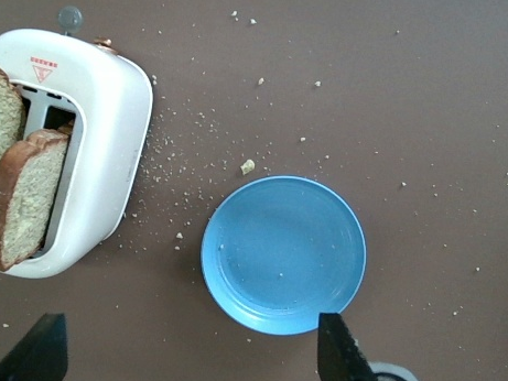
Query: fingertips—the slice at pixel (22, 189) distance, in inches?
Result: 8.0
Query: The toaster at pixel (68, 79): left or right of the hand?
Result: left
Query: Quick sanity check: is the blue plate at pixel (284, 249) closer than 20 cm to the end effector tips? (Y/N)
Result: N.
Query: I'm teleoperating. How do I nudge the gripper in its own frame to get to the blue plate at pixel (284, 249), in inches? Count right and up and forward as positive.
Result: (3.5, -3.1, 14.1)
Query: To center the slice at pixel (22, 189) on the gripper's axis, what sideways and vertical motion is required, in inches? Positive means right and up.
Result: (-5.3, 1.1)
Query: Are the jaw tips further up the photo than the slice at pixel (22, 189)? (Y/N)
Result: N.
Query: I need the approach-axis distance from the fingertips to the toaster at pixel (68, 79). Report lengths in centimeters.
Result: 20.6
